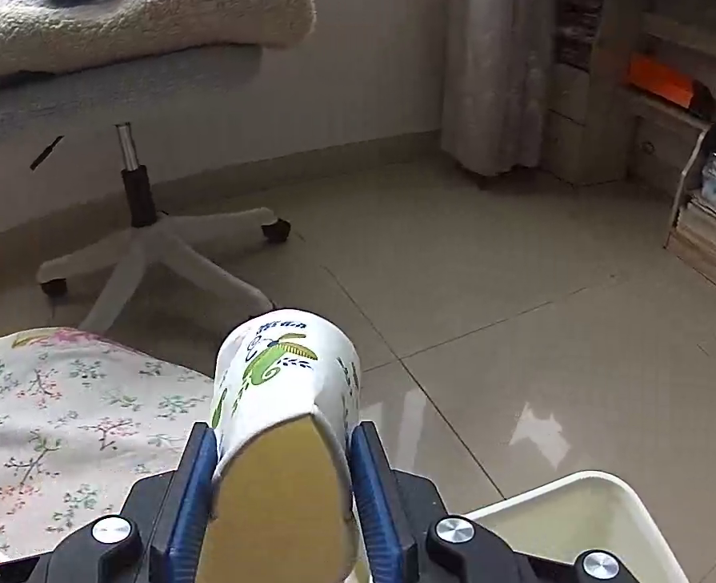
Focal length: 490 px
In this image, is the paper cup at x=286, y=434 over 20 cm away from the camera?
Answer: No.
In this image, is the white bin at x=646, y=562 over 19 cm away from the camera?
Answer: Yes.
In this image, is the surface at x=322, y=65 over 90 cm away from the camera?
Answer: Yes.
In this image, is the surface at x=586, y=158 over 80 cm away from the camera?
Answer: Yes.
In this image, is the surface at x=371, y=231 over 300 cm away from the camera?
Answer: No.
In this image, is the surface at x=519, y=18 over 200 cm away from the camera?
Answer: No.
